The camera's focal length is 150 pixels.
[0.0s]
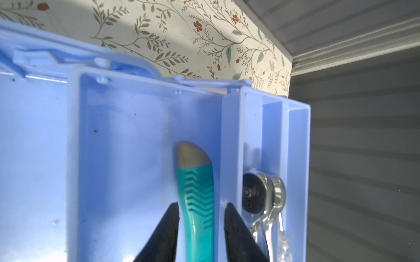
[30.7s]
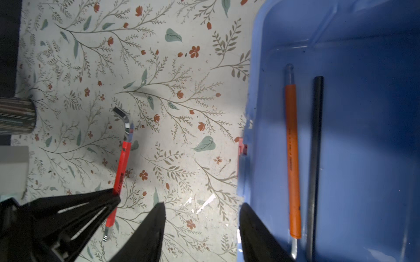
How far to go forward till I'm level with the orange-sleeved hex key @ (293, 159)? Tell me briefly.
Close to 67 millimetres.
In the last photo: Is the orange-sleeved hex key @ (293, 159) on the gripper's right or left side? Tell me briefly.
I'd say right.
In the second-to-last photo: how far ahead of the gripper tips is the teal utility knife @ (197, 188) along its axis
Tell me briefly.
Looks like 28 millimetres.
